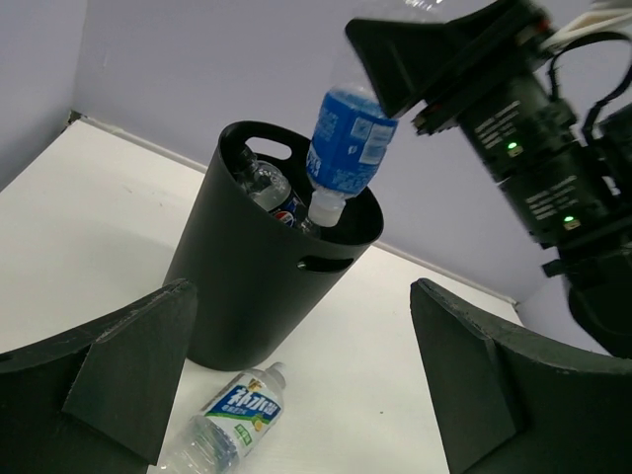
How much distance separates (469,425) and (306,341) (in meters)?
0.504

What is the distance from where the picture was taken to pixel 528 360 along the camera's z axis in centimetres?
7.0

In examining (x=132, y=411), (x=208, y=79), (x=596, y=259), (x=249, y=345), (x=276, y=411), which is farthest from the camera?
(x=208, y=79)

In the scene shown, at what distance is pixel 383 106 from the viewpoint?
0.849ft

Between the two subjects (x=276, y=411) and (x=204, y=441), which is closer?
(x=204, y=441)

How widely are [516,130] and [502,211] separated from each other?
0.719 metres

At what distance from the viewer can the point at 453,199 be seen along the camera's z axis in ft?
2.815

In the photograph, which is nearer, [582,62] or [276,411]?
[276,411]

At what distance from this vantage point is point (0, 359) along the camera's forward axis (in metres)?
0.074

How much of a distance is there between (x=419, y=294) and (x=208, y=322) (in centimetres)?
32.3

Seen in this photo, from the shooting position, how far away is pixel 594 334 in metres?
0.243

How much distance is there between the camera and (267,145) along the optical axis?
490mm

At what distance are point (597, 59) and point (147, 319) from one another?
0.864 metres

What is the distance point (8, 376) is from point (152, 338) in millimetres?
51

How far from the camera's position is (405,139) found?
762 mm

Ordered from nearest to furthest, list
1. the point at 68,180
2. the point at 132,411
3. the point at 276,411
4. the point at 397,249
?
the point at 132,411 → the point at 276,411 → the point at 68,180 → the point at 397,249

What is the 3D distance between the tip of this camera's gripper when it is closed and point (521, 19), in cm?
17.9

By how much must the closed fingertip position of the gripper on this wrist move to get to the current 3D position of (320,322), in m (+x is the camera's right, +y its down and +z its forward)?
(0.008, 0.113, 0.479)

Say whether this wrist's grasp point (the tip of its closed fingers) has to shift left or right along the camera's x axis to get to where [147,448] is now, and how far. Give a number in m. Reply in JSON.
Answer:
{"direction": "left", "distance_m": 0.042}

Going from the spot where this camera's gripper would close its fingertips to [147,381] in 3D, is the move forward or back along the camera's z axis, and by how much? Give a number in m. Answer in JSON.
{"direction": "back", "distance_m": 0.042}

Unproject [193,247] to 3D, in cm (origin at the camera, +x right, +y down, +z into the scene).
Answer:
(-12.9, 0.5, 39.4)

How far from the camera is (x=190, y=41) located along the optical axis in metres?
0.634

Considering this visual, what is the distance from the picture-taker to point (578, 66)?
0.687 meters

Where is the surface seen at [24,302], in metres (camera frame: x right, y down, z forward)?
(-0.320, 0.065, 0.414)

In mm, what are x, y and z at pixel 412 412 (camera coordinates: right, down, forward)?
(144, 261, 592)

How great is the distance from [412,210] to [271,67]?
427 millimetres

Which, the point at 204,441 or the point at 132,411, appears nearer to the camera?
the point at 132,411
